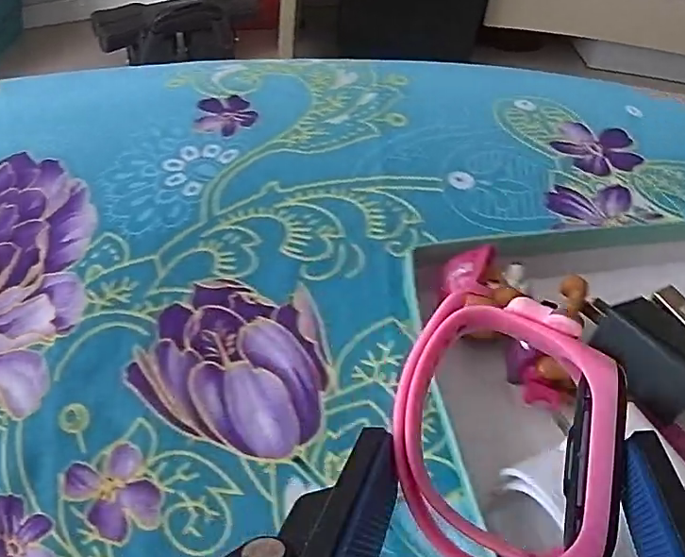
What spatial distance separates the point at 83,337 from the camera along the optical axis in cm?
25.3

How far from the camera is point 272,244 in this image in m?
0.294

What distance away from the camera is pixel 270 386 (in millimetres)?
242

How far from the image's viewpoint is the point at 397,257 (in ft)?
0.956

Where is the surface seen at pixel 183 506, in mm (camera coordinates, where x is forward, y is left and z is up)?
(203, 64, -84)

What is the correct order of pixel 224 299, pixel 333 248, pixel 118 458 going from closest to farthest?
pixel 118 458
pixel 224 299
pixel 333 248

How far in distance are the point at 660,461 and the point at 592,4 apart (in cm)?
138.8

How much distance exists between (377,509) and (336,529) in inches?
0.70

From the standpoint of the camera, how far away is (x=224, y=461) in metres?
0.218

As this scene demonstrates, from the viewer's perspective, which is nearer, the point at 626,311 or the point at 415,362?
the point at 415,362

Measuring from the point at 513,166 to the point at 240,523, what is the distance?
25.4cm

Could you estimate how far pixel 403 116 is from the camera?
1.198ft

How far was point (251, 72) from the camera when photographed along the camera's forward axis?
39.9 centimetres

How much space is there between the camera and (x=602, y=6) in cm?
117.7

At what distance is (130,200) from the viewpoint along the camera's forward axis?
1.029ft

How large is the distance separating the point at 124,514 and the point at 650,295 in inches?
10.60

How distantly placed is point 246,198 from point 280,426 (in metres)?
0.135

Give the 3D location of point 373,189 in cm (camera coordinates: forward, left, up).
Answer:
(32.1, -1.6, 4.9)

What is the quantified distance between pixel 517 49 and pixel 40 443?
1.468 m

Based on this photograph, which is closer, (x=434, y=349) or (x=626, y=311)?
(x=434, y=349)

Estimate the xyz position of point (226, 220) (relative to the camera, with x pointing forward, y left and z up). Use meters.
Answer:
(0.303, 0.062, 0.030)

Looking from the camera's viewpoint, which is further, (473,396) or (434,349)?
(473,396)

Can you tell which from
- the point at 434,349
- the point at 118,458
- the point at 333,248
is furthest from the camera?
the point at 333,248
